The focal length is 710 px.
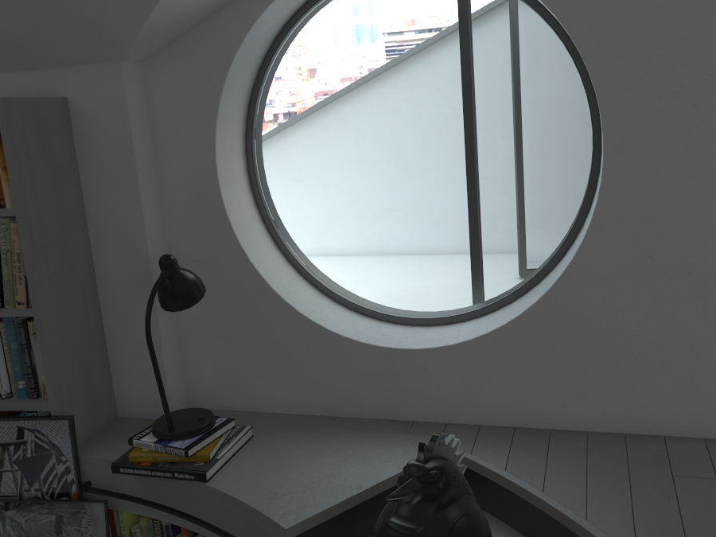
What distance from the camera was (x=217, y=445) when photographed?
2607mm

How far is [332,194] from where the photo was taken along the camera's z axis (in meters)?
23.2

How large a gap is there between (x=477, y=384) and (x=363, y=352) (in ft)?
1.52

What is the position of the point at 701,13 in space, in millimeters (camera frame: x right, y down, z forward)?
(1073, -796, 2171)

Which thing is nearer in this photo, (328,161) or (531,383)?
(531,383)

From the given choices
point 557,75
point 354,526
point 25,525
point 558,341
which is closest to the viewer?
point 354,526

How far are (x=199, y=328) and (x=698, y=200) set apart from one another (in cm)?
199

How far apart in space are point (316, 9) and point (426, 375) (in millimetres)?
18471

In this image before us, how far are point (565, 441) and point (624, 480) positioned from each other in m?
0.31

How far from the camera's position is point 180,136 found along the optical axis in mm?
2835

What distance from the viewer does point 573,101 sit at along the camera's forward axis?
4646 cm

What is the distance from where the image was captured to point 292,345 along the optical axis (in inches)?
114

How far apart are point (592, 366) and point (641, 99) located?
942 millimetres

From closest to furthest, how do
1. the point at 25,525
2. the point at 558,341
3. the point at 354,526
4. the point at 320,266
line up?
the point at 354,526, the point at 558,341, the point at 25,525, the point at 320,266

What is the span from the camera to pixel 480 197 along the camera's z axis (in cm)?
3936

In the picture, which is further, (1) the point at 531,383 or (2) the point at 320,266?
(2) the point at 320,266

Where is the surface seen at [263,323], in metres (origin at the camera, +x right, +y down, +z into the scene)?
(-0.39, 0.23, 2.91)

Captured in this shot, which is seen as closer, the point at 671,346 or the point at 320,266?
the point at 671,346

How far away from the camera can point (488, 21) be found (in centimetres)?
3762

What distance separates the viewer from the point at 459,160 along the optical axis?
74.2 ft

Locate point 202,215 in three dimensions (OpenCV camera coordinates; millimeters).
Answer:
(-634, -218, 2886)

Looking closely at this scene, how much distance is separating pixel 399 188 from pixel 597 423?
20.7m

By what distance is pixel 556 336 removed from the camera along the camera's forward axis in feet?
8.36
